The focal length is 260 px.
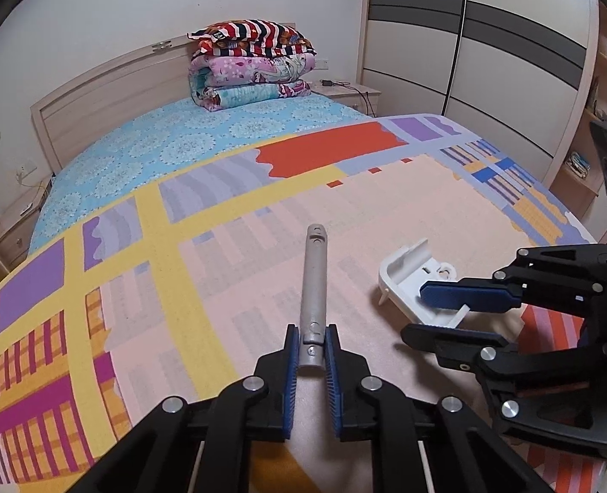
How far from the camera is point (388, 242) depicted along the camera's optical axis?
0.602 ft

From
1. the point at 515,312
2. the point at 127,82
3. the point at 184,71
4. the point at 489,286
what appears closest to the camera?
the point at 489,286

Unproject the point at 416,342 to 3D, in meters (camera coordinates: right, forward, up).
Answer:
(0.057, 0.118, -0.048)

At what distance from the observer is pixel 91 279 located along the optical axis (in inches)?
6.07

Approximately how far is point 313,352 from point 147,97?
5.806 feet

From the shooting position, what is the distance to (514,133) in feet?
3.606

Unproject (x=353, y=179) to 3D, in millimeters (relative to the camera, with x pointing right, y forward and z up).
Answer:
(45, 233, 62)

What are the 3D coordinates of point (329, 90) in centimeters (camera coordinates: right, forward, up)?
(17.5, 160.2, 109.9)

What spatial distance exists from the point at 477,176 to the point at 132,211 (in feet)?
1.238

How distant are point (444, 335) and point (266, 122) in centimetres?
110.2

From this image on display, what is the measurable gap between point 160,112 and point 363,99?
136.9cm

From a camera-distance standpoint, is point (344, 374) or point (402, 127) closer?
point (344, 374)

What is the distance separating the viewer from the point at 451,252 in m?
0.180

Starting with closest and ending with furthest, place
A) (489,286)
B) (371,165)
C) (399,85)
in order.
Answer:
(489,286), (371,165), (399,85)

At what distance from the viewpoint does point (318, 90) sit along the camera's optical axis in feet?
5.238

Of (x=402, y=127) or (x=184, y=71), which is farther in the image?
(x=184, y=71)

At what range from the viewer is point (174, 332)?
134mm

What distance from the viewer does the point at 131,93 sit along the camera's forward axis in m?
1.128

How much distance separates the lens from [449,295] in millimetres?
129

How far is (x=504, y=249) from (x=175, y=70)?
179.6 centimetres

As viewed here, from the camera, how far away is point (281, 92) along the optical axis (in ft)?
4.166

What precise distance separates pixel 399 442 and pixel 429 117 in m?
0.472

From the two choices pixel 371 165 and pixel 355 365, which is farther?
pixel 371 165
